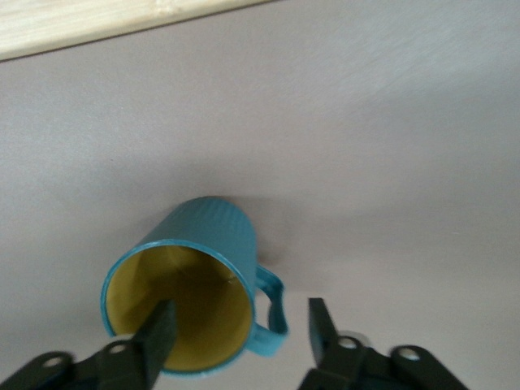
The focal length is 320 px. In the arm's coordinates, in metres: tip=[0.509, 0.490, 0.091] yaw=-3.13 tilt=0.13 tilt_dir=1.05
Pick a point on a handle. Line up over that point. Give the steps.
Handle: at (266, 341)
Spot straight below the gripper: (254, 246)
Offset right in the picture ~ 0.013 m
Offset up in the picture ~ -0.024 m
Picture right, in the arm's axes = (cos(yaw), sin(yaw)) = (cos(-3.13), sin(-3.13)) = (-1.000, -0.012)
Picture up, in the arm's axes = (-sin(yaw), cos(yaw)) = (0.012, -1.000)
Move = offset right * picture right + offset up * picture up = 0.013 * (-1.000, -0.012) + (-0.024) * (0.012, -1.000) = (-0.013, 0.024) m
Goal = tip + move = (0.509, 0.490) + (-0.013, 0.024) = (0.496, 0.514) m
Length of the move = sqrt((-0.013)**2 + 0.024**2) = 0.027 m
Lined up to begin with (within 0.02 m)? 0.027 >= 0.02, so no
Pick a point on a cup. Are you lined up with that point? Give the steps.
Cup: at (196, 260)
Spot straight below the gripper: (254, 246)
Offset right in the picture ~ -0.044 m
Offset up in the picture ~ -0.007 m
Picture right, in the arm's axes = (cos(yaw), sin(yaw)) = (cos(-3.13), sin(-3.13)) = (-1.000, -0.012)
Picture up, in the arm's axes = (-sin(yaw), cos(yaw)) = (0.012, -1.000)
Move = offset right * picture right + offset up * picture up = -0.044 * (-1.000, -0.012) + (-0.007) * (0.012, -1.000) = (0.044, 0.008) m
Goal = tip + move = (0.509, 0.490) + (0.044, 0.008) = (0.553, 0.498) m
Length of the move = sqrt(0.044**2 + 0.008**2) = 0.045 m
Lined up (within 0.02 m)? 0.045 >= 0.02, so no
